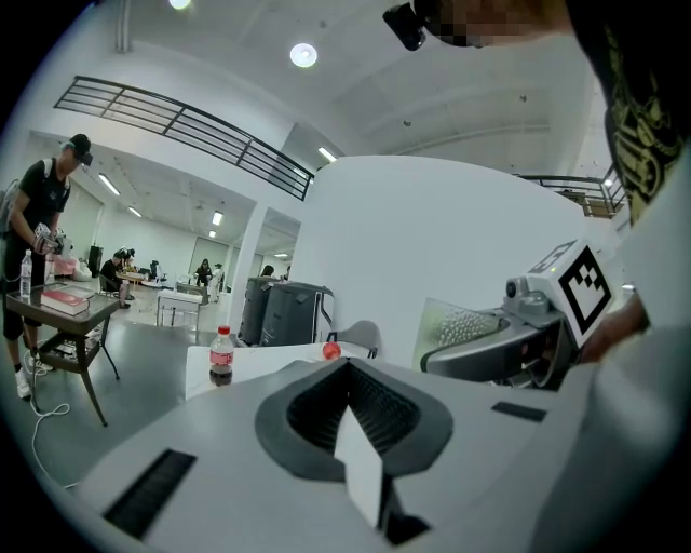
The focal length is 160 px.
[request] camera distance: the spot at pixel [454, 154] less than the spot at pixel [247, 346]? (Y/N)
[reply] N
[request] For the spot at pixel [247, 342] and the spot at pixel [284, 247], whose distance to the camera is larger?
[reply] spot at pixel [284, 247]
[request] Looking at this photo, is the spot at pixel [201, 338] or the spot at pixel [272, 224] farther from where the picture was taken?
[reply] spot at pixel [272, 224]
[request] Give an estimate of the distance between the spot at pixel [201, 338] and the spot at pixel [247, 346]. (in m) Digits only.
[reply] 0.94
